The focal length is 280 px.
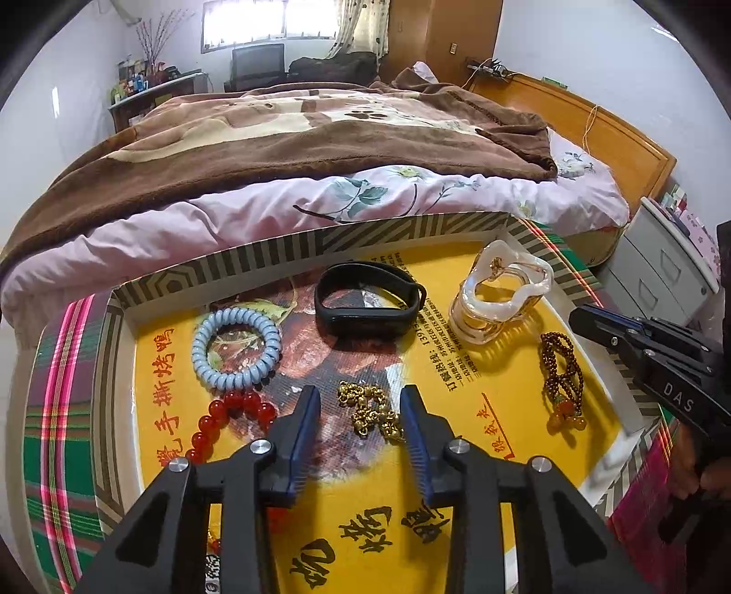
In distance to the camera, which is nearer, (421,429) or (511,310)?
(421,429)

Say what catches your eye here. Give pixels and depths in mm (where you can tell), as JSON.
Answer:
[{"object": "yellow tray", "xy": [293, 256], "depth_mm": 175}, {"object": "gold chain", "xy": [370, 410]}]

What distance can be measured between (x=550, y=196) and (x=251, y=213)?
644 millimetres

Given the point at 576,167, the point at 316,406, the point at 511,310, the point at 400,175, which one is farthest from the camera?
the point at 576,167

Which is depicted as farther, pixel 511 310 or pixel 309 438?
pixel 511 310

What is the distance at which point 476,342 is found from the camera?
16.2 cm

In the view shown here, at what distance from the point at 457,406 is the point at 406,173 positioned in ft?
1.302

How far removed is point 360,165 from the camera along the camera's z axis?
1.386 ft

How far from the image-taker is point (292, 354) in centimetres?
15.0

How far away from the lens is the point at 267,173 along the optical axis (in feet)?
1.219

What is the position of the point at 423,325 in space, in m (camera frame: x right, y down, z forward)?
(0.038, 0.003, 0.170)

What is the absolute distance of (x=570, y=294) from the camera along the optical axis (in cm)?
18.1

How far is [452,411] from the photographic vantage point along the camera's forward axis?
138mm

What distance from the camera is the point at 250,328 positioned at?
157mm

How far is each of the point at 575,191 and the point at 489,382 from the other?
0.795 metres

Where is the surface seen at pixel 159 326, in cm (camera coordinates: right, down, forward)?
(-13.5, 0.5, 15.2)

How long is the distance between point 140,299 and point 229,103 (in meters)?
1.043

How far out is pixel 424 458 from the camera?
7.7 centimetres
